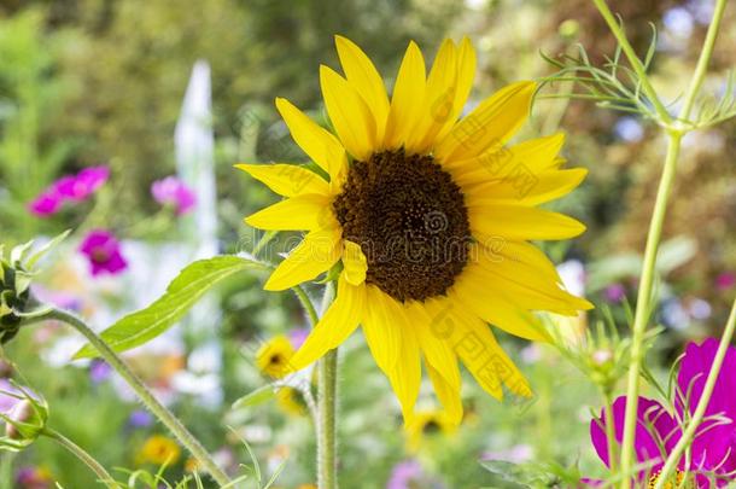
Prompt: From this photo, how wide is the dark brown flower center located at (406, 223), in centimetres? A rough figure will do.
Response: Around 6 cm

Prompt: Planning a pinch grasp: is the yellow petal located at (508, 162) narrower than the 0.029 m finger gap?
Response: Yes

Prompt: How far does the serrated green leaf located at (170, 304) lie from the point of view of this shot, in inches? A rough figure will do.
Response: Around 21 in

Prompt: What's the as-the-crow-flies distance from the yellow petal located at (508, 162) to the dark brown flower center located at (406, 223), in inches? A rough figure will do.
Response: Around 2 in

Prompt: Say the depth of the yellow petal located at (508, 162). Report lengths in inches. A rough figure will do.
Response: Around 21 in

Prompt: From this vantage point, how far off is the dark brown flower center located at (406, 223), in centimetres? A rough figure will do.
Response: Around 56 cm

